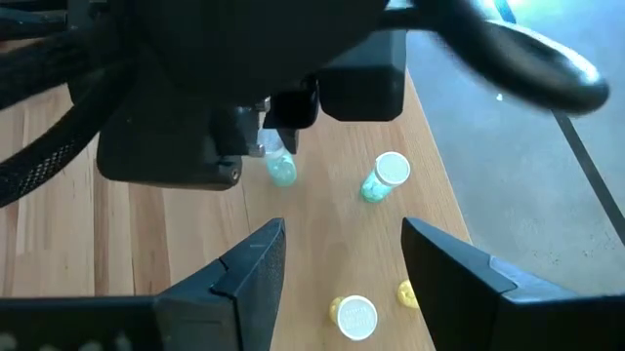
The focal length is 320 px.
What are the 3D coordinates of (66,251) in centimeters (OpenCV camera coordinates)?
(-31.3, 9.4, 38.8)

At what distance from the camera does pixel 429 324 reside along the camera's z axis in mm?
88

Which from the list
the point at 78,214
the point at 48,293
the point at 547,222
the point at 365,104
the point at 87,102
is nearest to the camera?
the point at 87,102

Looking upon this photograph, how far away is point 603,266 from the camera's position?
132.5cm

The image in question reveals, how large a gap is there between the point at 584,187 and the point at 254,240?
1.844m

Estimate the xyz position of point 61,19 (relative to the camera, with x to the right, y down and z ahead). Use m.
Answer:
(-0.391, -0.236, 0.474)

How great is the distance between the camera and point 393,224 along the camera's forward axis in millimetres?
292

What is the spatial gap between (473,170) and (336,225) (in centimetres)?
132.6

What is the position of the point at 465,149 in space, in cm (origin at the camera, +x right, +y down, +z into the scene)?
(67.7, -11.9, 145.7)

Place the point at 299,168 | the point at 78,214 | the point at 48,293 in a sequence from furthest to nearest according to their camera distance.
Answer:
the point at 78,214, the point at 48,293, the point at 299,168

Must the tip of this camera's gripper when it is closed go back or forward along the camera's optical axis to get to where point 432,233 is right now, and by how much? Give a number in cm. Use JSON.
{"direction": "back", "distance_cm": 1.8}

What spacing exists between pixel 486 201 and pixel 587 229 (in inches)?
18.30

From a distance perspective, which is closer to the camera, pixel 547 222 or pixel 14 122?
pixel 14 122

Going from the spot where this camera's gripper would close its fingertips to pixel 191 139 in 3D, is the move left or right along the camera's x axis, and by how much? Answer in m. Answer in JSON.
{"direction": "left", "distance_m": 0.059}

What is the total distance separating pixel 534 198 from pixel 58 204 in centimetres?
164.3

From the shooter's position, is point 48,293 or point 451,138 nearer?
point 48,293

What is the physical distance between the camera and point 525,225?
1.354 metres

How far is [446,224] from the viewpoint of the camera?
0.297 metres

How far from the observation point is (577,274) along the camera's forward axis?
4.273ft

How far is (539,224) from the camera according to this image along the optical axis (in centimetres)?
136.2

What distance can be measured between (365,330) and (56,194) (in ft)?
1.423

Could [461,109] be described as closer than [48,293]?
No

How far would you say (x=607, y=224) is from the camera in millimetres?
1393

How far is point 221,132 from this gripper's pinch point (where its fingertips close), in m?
0.064

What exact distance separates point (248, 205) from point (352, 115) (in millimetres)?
152

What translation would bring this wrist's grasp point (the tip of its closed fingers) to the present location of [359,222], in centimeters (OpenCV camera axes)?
(2.7, 2.5, 18.0)

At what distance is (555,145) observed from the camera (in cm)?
150.8
